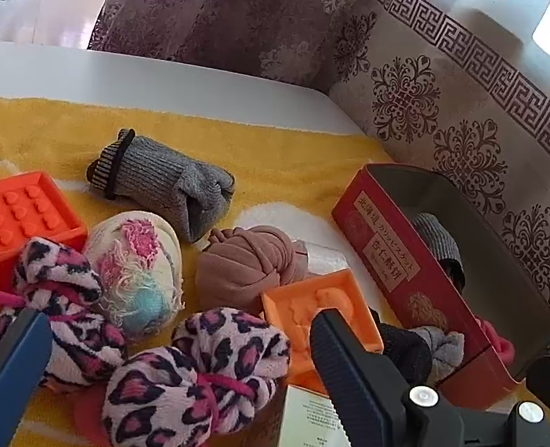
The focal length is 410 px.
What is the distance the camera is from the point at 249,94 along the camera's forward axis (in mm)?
541

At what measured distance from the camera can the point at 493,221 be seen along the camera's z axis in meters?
0.472

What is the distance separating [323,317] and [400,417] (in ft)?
0.138

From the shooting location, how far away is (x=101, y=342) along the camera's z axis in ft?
0.500

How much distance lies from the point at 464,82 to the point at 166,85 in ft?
1.290

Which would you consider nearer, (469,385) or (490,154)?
(469,385)

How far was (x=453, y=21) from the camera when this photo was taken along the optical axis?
0.470 m

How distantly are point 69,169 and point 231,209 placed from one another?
0.134 metres

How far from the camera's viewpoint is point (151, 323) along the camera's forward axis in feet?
0.582

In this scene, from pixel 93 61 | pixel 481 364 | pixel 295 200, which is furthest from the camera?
pixel 93 61

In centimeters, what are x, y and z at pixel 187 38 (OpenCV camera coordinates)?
(-13.3, -30.4, 60.9)

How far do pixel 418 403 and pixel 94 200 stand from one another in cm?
25.3

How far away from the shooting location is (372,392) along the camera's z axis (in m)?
0.084

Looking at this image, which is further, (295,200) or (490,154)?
(490,154)

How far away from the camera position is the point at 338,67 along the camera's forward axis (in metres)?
0.661

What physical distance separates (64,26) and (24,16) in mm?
278

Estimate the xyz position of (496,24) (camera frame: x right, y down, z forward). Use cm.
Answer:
(30.6, -24.5, 43.0)

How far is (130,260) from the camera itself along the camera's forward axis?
173 mm

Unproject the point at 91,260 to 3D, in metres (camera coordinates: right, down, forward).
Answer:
(-0.084, 0.018, 0.174)

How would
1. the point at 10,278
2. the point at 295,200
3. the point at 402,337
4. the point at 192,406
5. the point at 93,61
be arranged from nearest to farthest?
the point at 192,406, the point at 10,278, the point at 402,337, the point at 295,200, the point at 93,61

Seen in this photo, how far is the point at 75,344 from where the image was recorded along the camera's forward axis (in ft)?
0.465

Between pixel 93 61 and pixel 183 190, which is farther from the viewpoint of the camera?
pixel 93 61

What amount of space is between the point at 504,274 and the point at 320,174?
0.250 meters
